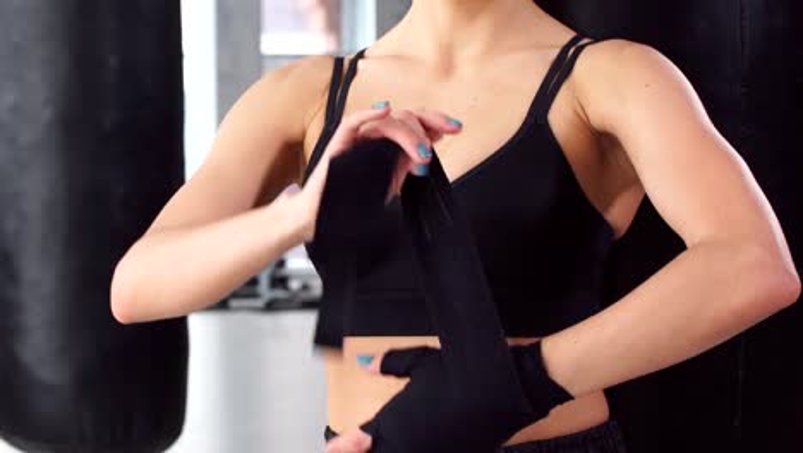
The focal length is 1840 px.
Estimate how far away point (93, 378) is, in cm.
219.2
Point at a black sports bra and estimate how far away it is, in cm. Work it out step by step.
Position in the image: (503, 229)
Edges: (321, 301), (585, 198)
Size in the image = √((585 - 321)² + (301 - 198)²) = 283 px
Actual size ≈ 26.0 cm
Depth = focal length × actual size / size in the image = 1840 × 26.0 / 283 = 169.0 cm
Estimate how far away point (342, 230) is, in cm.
150.8
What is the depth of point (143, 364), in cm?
220.1
